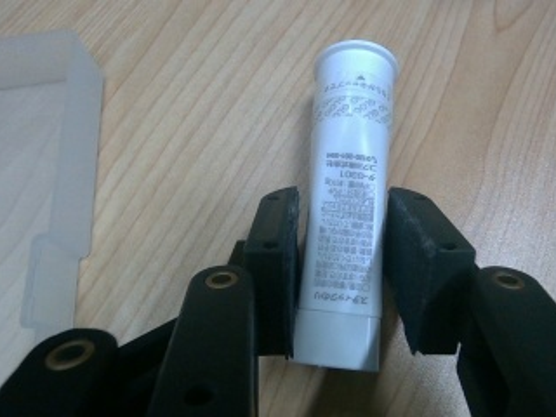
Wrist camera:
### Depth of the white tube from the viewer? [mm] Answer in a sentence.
It's about 82 mm away.

